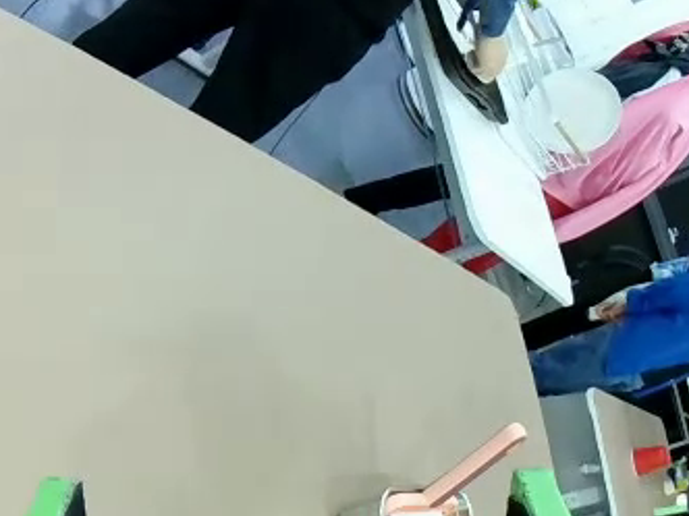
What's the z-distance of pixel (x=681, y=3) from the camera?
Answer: Maybe 484.3 centimetres.
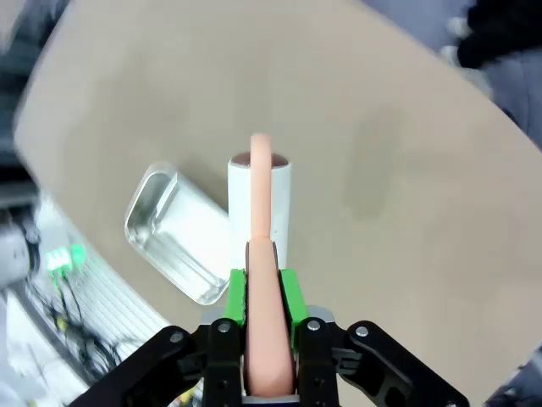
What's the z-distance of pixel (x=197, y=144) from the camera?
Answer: Maybe 44.9 centimetres.
